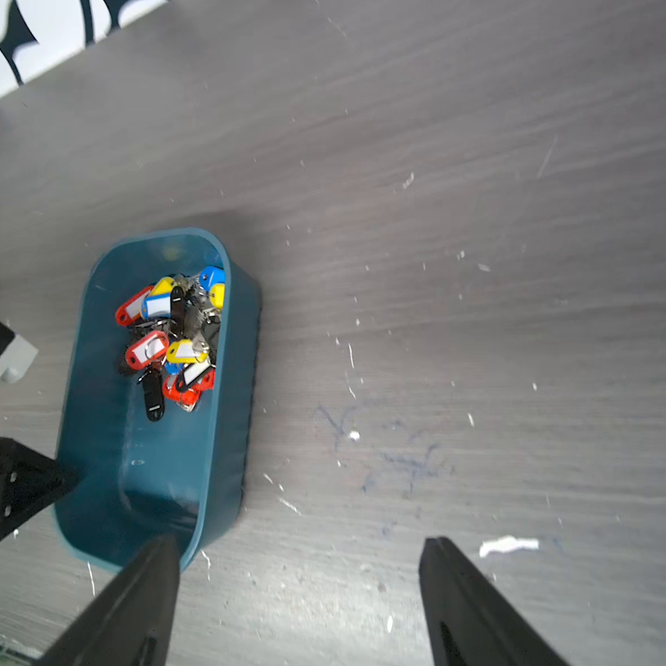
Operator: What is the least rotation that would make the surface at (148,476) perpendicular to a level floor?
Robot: 82 degrees
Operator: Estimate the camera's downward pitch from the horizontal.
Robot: 64 degrees
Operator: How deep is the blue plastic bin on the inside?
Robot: 2.5 inches
